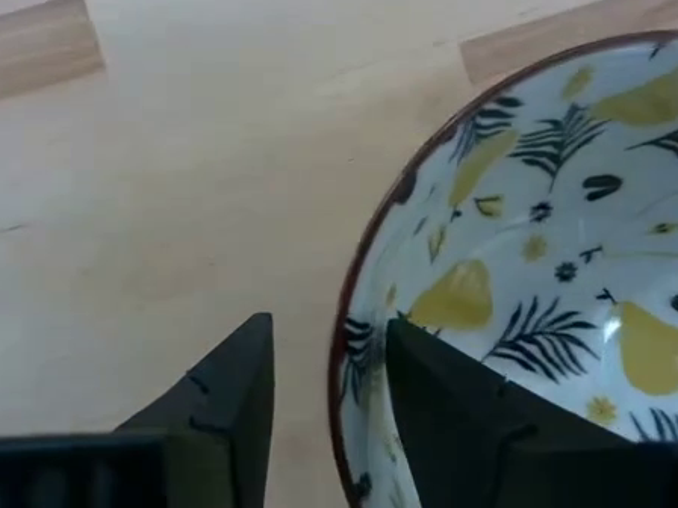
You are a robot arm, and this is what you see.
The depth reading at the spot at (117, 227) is 0.131 m.
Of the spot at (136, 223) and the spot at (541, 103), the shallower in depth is the spot at (541, 103).
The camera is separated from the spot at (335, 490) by 0.142 m.
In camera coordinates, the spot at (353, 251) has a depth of 0.139 m.
